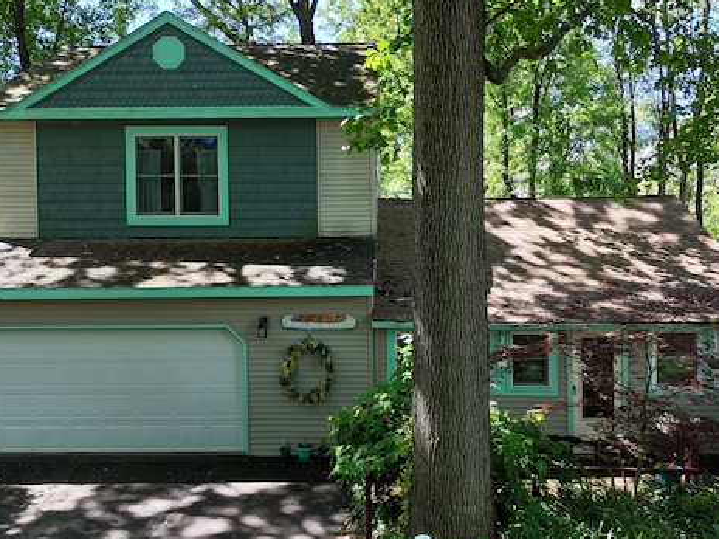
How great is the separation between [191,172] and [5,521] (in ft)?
19.7

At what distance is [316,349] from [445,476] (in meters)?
5.16

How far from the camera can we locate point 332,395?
919 centimetres

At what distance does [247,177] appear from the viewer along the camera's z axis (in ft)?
34.4

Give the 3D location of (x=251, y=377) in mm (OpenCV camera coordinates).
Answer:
(-1660, 1667, 9212)

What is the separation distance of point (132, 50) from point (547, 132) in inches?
544

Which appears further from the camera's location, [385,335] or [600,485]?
[385,335]

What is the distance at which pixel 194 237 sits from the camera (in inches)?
416

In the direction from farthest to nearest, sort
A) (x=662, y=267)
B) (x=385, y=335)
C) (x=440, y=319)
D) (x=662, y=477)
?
(x=662, y=267) → (x=385, y=335) → (x=662, y=477) → (x=440, y=319)

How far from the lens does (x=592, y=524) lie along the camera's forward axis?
4.92 metres

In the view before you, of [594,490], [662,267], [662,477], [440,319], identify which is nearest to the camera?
[440,319]

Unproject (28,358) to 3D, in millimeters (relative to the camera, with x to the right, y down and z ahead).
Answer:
(-5170, 1397, 9372)

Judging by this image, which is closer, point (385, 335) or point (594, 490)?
point (594, 490)

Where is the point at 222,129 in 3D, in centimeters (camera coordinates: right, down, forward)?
(-237, -242, 1042)

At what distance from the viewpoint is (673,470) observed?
661 cm

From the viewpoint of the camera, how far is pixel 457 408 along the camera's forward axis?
13.4 ft

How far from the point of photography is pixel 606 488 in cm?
569

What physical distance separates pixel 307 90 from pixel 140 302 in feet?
14.9

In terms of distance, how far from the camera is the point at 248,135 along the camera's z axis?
10.5m

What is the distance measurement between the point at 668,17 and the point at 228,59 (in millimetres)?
6874

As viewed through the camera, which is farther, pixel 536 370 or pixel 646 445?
pixel 536 370

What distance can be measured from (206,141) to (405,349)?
588 cm

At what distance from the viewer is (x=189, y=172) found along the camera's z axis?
34.7 feet
